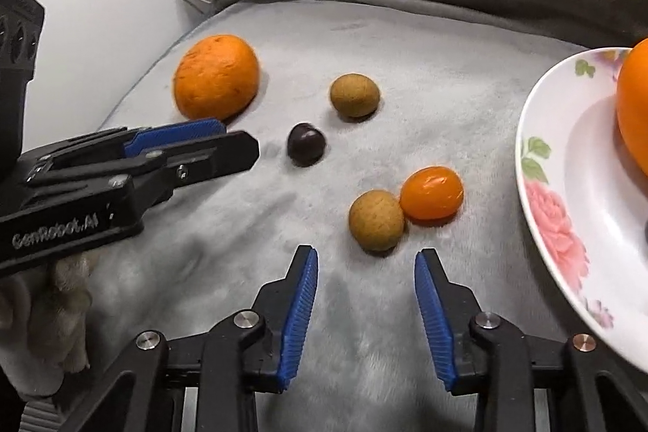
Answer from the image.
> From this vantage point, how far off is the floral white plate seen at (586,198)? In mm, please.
I'd say 128 millimetres.
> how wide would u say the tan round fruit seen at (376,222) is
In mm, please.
Around 24 millimetres, I'd say.
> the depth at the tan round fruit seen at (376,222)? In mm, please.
It's about 138 millimetres away.
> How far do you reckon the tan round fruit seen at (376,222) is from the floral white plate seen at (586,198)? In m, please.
Estimated: 0.098 metres.
